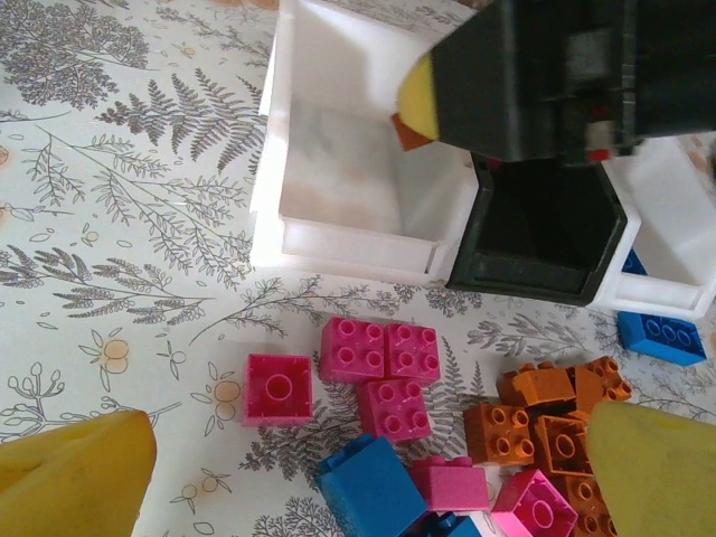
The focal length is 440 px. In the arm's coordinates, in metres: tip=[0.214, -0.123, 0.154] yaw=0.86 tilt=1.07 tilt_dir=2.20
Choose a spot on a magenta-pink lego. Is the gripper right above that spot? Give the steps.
Magenta-pink lego: pixel (276, 385)
Where the gripper would land: (255, 494)
Error right in the picture ≈ 0.001 m
Error up in the picture ≈ 0.046 m
Picture right, in the arm's axes = (cos(yaw), sin(yaw)) = (cos(0.86), sin(0.86)) = (0.652, 0.758)
Picture up, in the arm's axes = (-sin(yaw), cos(yaw)) = (-0.758, 0.652)
Move = error right * picture right + error up * picture up = 0.001 * (0.652, 0.758) + 0.046 * (-0.758, 0.652) = (-0.034, 0.031) m
Goal = tip + move = (0.214, -0.123) + (-0.034, 0.031) = (0.180, -0.092) m
Length of the move = sqrt((-0.034)^2 + 0.031^2) = 0.046 m
Lined up (within 0.02 m)? 0.046 >= 0.02, so no
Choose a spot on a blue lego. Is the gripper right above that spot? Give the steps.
Blue lego: pixel (369, 491)
Where the gripper would land: (255, 494)
Error right in the picture ≈ 0.045 m
Error up in the picture ≈ -0.001 m
Picture right, in the arm's axes = (cos(yaw), sin(yaw)) = (cos(0.86), sin(0.86)) = (0.652, 0.758)
Picture up, in the arm's axes = (-sin(yaw), cos(yaw)) = (-0.758, 0.652)
Move = error right * picture right + error up * picture up = 0.045 * (0.652, 0.758) + (-0.001) * (-0.758, 0.652) = (0.030, 0.033) m
Goal = tip + move = (0.214, -0.123) + (0.030, 0.033) = (0.244, -0.090) m
Length of the move = sqrt(0.030^2 + 0.033^2) = 0.045 m
Lined up (within 0.02 m)? 0.045 >= 0.02, so no
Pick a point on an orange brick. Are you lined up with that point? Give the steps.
Orange brick: pixel (496, 427)
Where the gripper would land: (255, 494)
Error right in the picture ≈ 0.127 m
Error up in the picture ≈ 0.034 m
Picture right, in the arm's axes = (cos(yaw), sin(yaw)) = (cos(0.86), sin(0.86)) = (0.652, 0.758)
Picture up, in the arm's axes = (-sin(yaw), cos(yaw)) = (-0.758, 0.652)
Move = error right * picture right + error up * picture up = 0.127 * (0.652, 0.758) + 0.034 * (-0.758, 0.652) = (0.057, 0.118) m
Goal = tip + move = (0.214, -0.123) + (0.057, 0.118) = (0.271, -0.005) m
Length of the move = sqrt(0.057^2 + 0.118^2) = 0.131 m
Lined up (within 0.02 m)? 0.131 >= 0.02, so no
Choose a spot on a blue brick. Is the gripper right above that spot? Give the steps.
Blue brick: pixel (665, 338)
Where the gripper would land: (255, 494)
Error right in the picture ≈ 0.298 m
Error up in the picture ≈ 0.112 m
Picture right, in the arm's axes = (cos(yaw), sin(yaw)) = (cos(0.86), sin(0.86)) = (0.652, 0.758)
Picture up, in the arm's axes = (-sin(yaw), cos(yaw)) = (-0.758, 0.652)
Move = error right * picture right + error up * picture up = 0.298 * (0.652, 0.758) + 0.112 * (-0.758, 0.652) = (0.109, 0.299) m
Goal = tip + move = (0.214, -0.123) + (0.109, 0.299) = (0.323, 0.176) m
Length of the move = sqrt(0.109^2 + 0.299^2) = 0.318 m
Lined up (within 0.02 m)? 0.318 >= 0.02, so no
